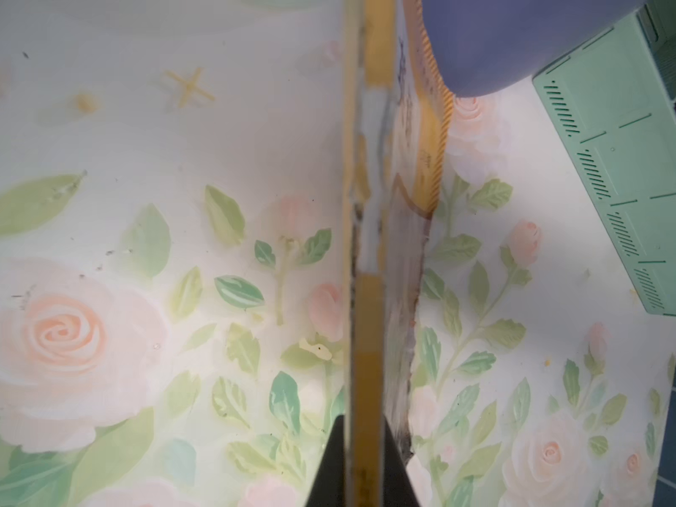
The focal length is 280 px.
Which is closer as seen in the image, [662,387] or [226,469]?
[226,469]

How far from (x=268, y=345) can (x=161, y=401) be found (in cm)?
8.0

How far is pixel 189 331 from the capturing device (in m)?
0.214

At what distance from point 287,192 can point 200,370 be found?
0.469ft

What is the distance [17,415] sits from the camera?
188mm

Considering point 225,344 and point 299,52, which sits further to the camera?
point 299,52

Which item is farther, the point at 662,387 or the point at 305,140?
the point at 662,387

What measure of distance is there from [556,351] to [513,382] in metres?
0.069

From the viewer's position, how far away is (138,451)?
8.01 inches

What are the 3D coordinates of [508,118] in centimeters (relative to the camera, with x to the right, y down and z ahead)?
(18.9, -13.8, 30.8)

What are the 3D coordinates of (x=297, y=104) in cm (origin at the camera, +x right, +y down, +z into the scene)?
(-3.2, -11.4, 24.0)

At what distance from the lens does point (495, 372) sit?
289 millimetres

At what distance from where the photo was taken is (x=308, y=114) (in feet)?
0.796

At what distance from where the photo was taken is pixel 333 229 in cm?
24.6

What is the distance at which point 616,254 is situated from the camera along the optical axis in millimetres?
352

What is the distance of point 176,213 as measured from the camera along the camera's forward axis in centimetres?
21.1

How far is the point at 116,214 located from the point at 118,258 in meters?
0.028
